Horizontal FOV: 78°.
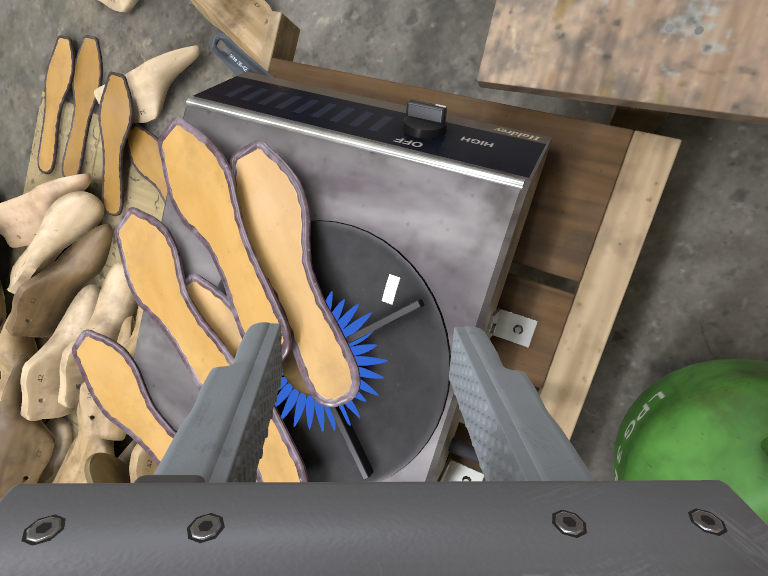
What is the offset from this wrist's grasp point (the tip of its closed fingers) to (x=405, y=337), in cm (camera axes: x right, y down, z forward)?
(2.4, 2.0, 23.8)

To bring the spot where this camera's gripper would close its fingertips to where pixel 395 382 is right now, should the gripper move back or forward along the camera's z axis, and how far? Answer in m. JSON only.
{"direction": "forward", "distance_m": 0.243}

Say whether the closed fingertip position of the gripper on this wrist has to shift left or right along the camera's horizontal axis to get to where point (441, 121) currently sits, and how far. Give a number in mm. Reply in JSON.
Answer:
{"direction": "right", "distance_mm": 55}

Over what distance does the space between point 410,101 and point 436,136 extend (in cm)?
3.8

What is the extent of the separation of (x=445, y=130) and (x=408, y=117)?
35 millimetres

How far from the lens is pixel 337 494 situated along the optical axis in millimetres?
71

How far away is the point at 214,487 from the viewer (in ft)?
0.233

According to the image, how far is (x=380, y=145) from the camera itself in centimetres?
39.9

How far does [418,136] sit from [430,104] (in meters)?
0.029

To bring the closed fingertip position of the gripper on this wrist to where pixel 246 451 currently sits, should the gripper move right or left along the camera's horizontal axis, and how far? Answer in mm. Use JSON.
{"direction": "left", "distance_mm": 25}

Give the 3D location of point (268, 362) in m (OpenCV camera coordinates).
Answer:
(-0.032, 0.021, 0.134)

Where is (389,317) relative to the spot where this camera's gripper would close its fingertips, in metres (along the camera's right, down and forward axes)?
(0.010, 0.003, 0.226)

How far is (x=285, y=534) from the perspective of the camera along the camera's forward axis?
0.209 feet

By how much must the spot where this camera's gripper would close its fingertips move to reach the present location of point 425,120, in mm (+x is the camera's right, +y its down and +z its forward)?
(42, -168, 255)

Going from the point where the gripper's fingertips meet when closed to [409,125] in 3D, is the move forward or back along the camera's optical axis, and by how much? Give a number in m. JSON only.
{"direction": "forward", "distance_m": 0.251}

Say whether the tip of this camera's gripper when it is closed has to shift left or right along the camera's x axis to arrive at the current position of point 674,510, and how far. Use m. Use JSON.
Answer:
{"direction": "right", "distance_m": 0.049}

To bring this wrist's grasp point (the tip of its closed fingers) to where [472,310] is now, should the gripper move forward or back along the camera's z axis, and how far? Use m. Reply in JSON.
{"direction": "forward", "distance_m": 0.218}

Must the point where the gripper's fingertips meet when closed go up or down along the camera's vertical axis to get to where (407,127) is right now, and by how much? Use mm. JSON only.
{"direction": "up", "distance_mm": 161}

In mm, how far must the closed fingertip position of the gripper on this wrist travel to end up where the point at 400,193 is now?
252

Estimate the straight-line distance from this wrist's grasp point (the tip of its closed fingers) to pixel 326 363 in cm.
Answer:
25.0
